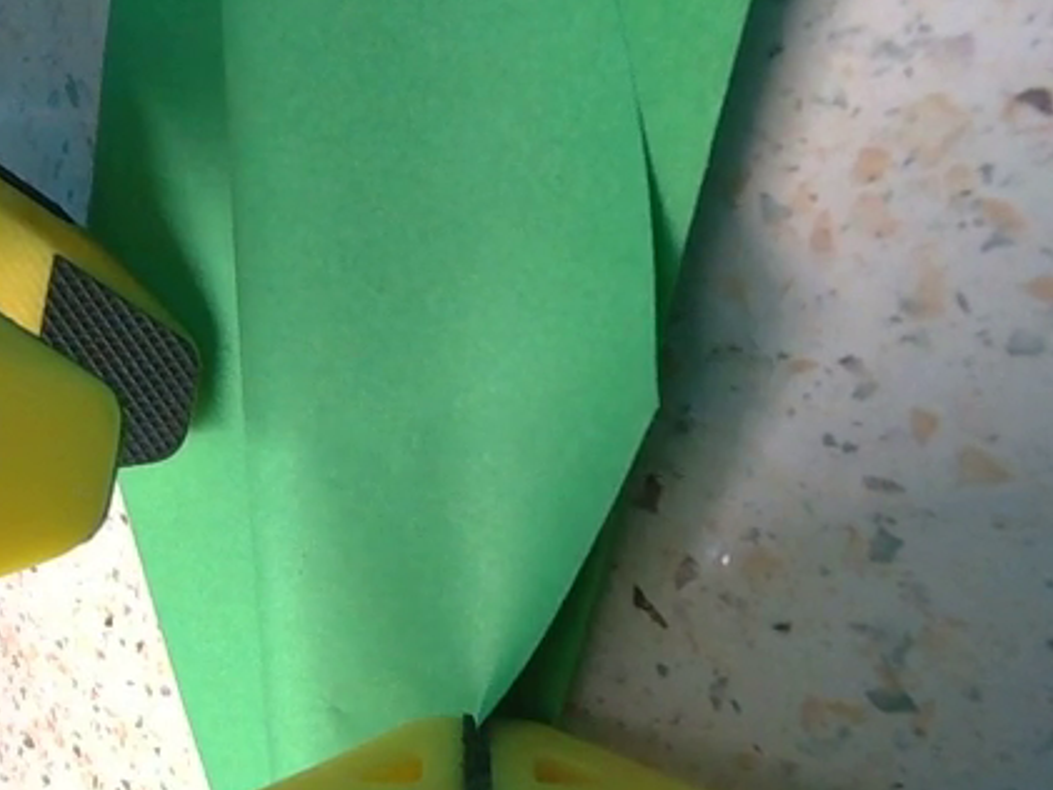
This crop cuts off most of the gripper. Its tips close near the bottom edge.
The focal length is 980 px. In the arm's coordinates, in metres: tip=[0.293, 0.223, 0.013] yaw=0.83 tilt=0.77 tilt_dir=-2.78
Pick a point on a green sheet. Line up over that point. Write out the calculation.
Green sheet: at (416, 78)
Where the gripper would land: (523, 746)
Gap right in the picture ≈ -0.004 m
Gap up in the picture ≈ 0.064 m
Picture right, in the arm's axes = (cos(yaw), sin(yaw)) = (cos(0.83), sin(0.83)) = (0.675, 0.738)
Picture up, in the arm's axes = (-sin(yaw), cos(yaw)) = (-0.738, 0.675)
Move = gap right × picture right + gap up × picture up = -0.004 × (0.675, 0.738) + 0.064 × (-0.738, 0.675) = (-0.050, 0.040) m
Goal = tip + move = (0.293, 0.223) + (-0.050, 0.040) = (0.243, 0.263) m
Distance to move = √((-0.050)² + 0.040²) = 0.064 m
Lined up before moving (within 0.02 m)? 0.064 ≥ 0.02, so no
